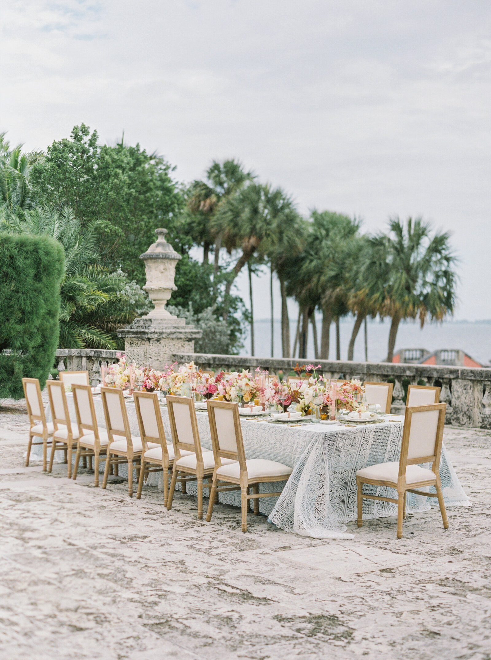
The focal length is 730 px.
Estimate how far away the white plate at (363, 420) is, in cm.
635.5
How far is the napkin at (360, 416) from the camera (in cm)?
640.6
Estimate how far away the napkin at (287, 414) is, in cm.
636.3
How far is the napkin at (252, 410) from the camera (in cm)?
678.9
